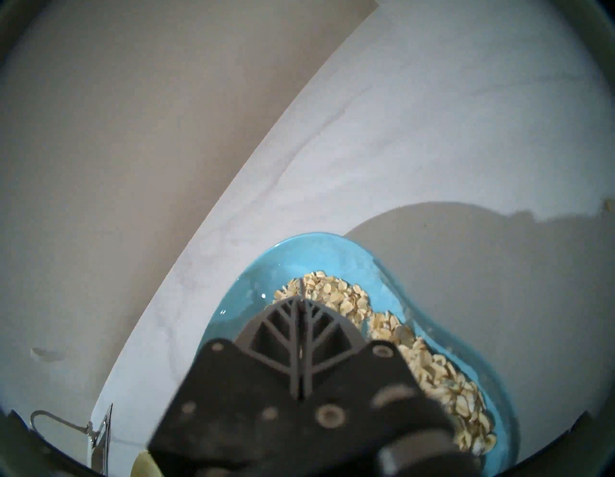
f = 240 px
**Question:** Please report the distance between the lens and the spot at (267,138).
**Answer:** About 0.63 m.

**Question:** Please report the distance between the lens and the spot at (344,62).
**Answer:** About 0.50 m.

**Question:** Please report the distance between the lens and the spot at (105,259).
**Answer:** About 0.79 m.

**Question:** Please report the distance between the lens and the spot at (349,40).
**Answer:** About 0.59 m.

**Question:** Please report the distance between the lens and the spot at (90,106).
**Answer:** About 0.57 m.

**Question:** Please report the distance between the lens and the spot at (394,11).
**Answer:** About 0.46 m.

